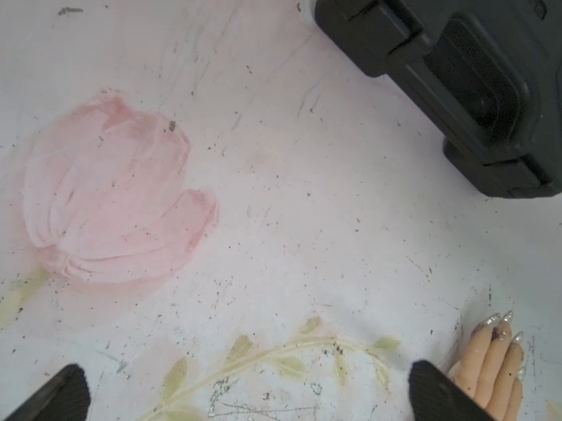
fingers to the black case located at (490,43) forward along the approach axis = 18.7 centimetres
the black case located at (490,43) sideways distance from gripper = Right 16.7 centimetres
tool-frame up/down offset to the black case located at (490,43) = Up 7.2 centimetres
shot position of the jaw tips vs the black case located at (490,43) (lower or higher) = Lower
